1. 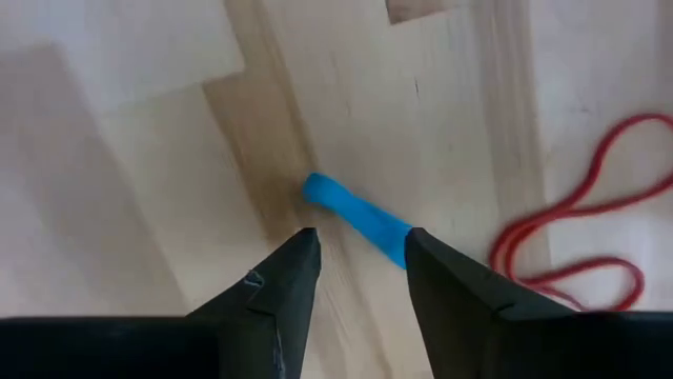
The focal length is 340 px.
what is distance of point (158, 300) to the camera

Roughly 11.5 cm from the viewpoint.

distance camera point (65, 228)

10.4 cm or so.

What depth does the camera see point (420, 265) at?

Close to 9.1 cm.

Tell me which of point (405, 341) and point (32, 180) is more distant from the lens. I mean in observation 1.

My answer is point (405, 341).

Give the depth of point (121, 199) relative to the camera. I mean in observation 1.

Looks like 10.4 cm.

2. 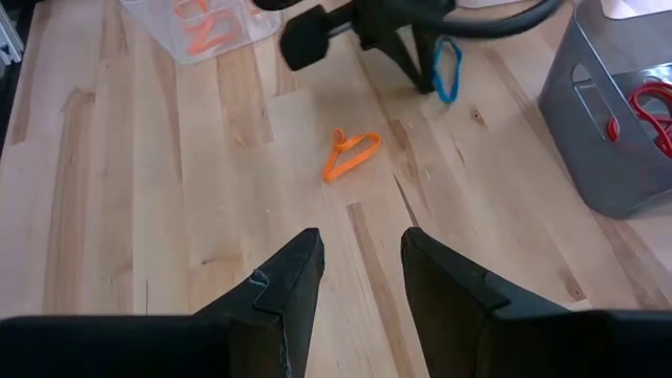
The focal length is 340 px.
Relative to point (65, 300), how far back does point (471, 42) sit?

The gap is 5.8 cm.

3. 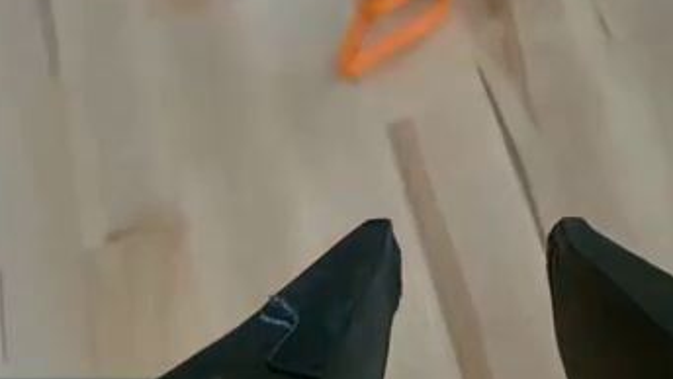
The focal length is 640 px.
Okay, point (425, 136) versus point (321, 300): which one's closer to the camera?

I'd say point (321, 300).

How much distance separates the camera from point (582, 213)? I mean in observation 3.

It's roughly 23.4 cm from the lens.

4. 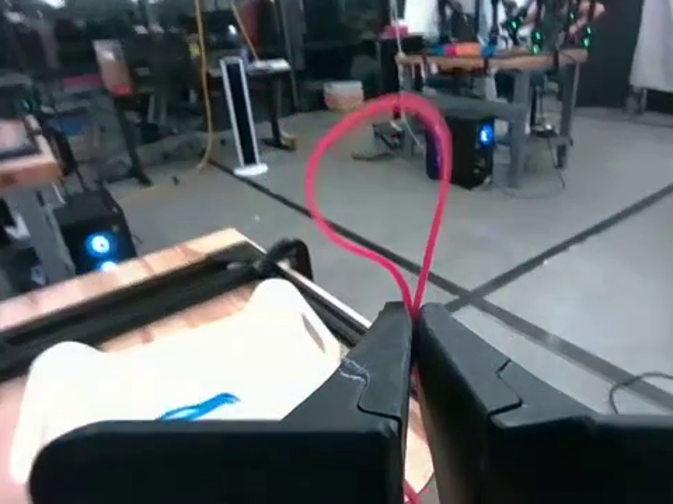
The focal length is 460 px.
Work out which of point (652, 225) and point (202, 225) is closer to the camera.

Going with point (652, 225).

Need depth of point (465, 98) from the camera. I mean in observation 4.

Approximately 327.5 cm.

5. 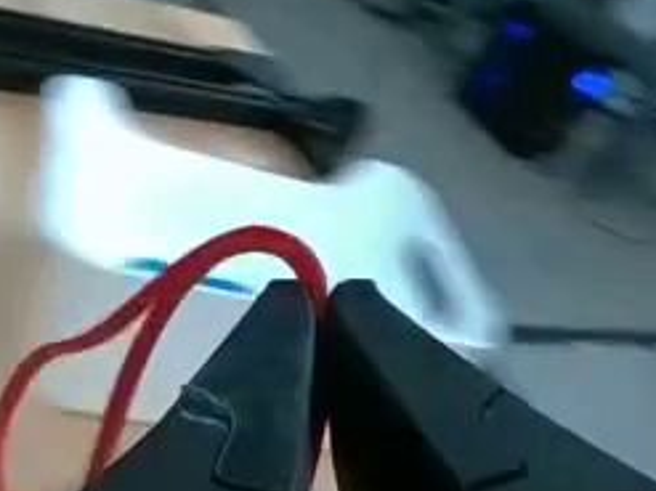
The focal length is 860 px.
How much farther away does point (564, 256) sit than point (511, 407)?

Around 275.8 cm deeper.

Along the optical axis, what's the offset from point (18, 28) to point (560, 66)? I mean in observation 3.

Close to -5.9 cm.

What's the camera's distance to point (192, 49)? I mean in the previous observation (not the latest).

389.4 cm.

